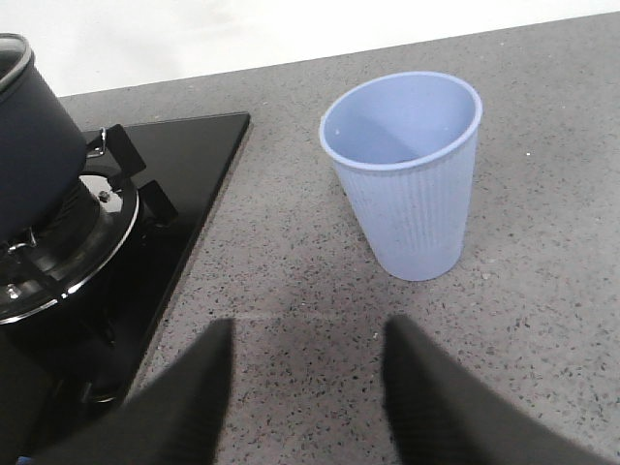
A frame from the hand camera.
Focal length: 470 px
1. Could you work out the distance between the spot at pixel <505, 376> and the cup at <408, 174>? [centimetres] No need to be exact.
Roughly 12 cm.
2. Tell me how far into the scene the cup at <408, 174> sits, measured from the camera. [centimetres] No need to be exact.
Roughly 22 cm.
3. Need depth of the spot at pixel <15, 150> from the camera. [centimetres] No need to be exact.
Roughly 32 cm.
